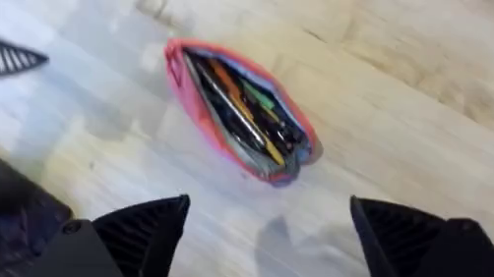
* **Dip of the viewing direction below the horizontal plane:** 75 degrees
